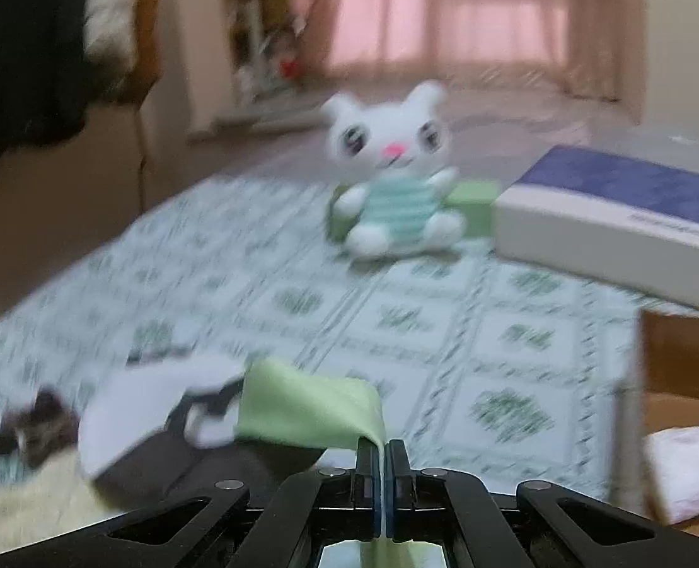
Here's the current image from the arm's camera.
- Give me the range from the camera to point column 474, row 231. (Unit: m) Tell me briefly.
- Maybe 0.481 meters.
- Find the distance between point column 152, row 143 and the camera. (Unit: m) Tell me briefly.
- Roughly 1.503 meters from the viewpoint.
- I'm trying to figure out if point column 51, row 377 or point column 453, row 224 is closer to the camera. Which? Tell me briefly.
- Going with point column 51, row 377.
- What's the straight distance from point column 51, row 377 over to point column 453, row 224 in m? Tell me briefly.
- 0.395 meters or so.
- Can you tell how far point column 636, row 451 is from the camera in m? Answer in a sentence.
- Its depth is about 0.174 meters.
- Depth of point column 213, row 498 from the viewer in m? Tell me briefly.
- Somewhere near 0.088 meters.
- Report the depth value at point column 172, row 8. (Unit: m) Tell me briefly.
- 1.362 meters or so.
